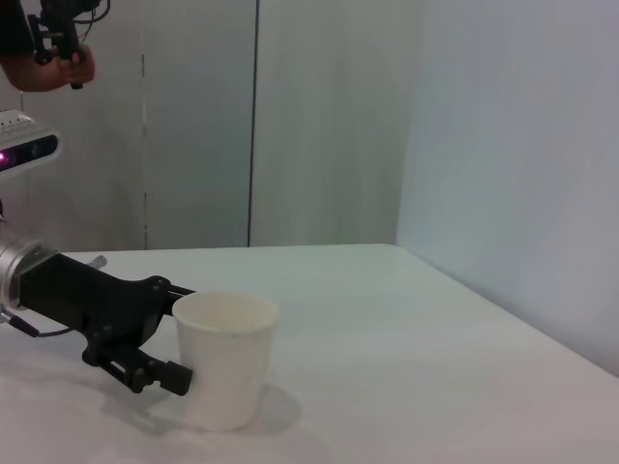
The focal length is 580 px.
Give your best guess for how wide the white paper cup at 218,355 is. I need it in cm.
5.9cm

